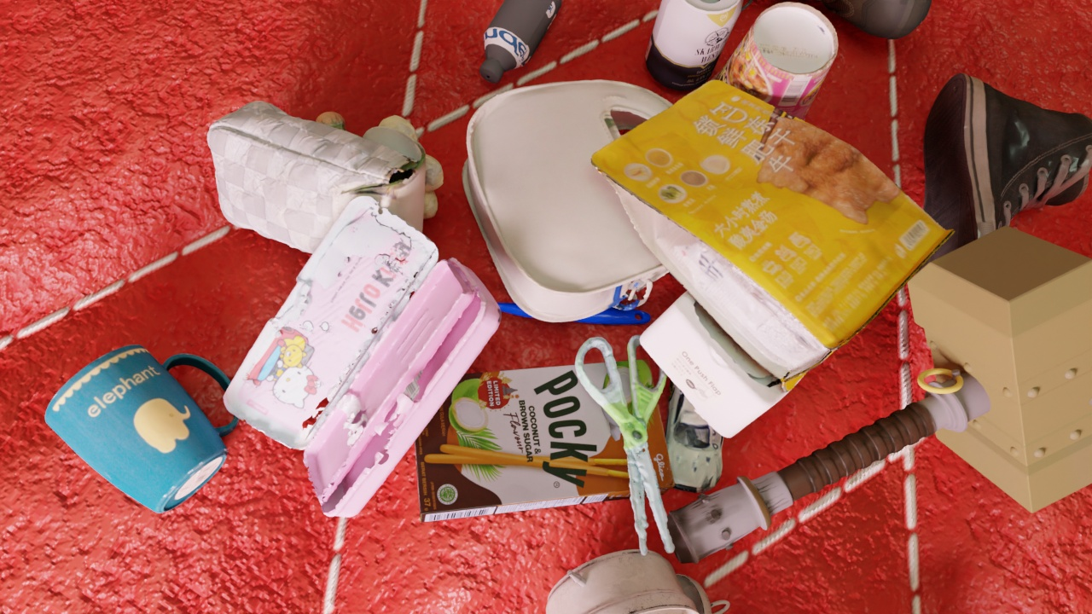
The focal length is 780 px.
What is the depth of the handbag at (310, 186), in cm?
62.1
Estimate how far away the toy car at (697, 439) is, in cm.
62.0
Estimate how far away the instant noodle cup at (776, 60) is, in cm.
67.0
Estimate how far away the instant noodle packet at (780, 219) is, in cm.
58.8
